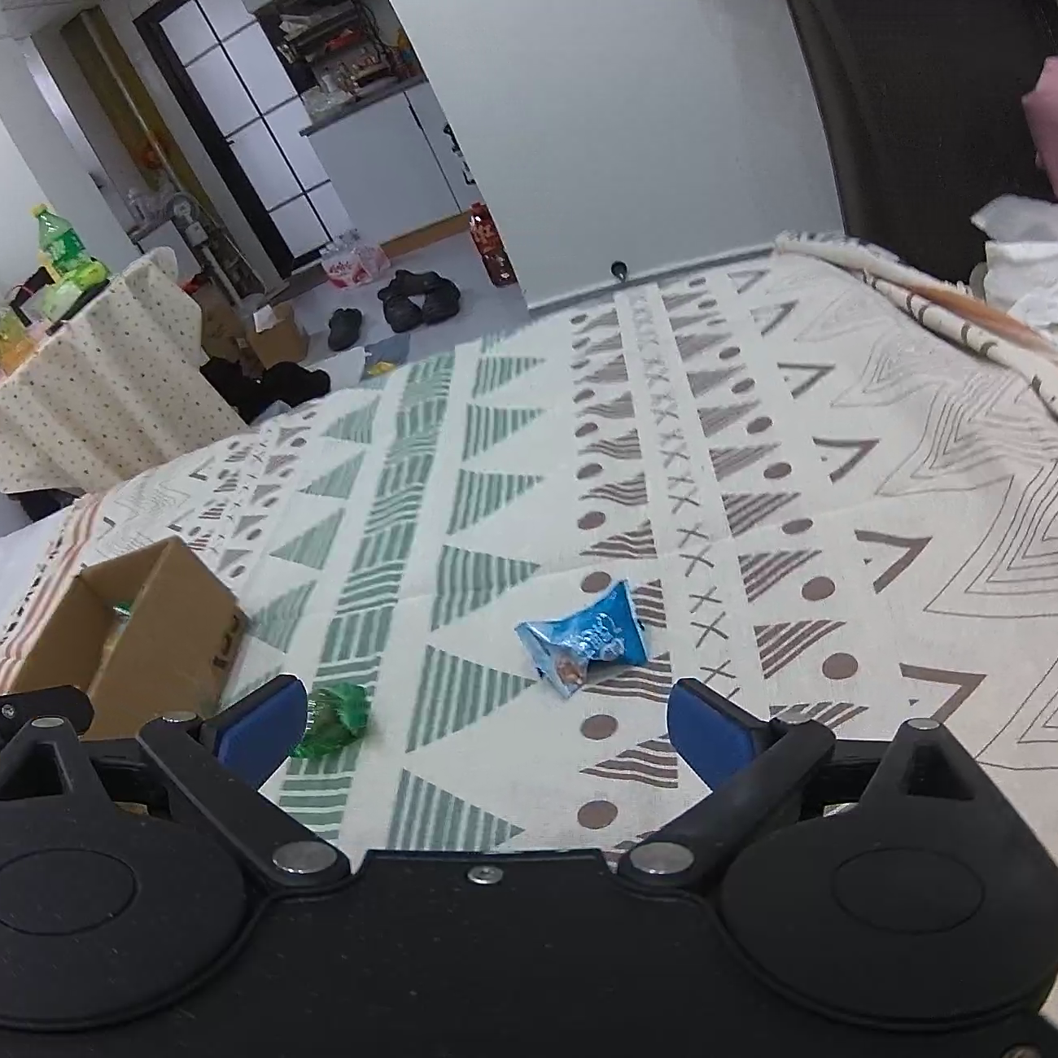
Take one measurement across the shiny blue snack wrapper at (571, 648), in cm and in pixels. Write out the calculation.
True size ≈ 5.8 cm
Endpoints: (533, 665), (638, 620)
Size in the image = sqrt((638 - 533)^2 + (665 - 620)^2) = 114 px
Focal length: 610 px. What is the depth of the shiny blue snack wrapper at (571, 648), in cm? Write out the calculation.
Depth = focal length * true size / size in the image = 610 * 5.8 / 114 = 31.0 cm
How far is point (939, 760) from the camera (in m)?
0.067
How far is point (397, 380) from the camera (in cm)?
62.8
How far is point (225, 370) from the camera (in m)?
1.578
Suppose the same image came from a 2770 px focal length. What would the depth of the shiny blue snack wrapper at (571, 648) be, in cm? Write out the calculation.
Depth = focal length * true size / size in the image = 2770 * 5.8 / 114 = 140.9 cm
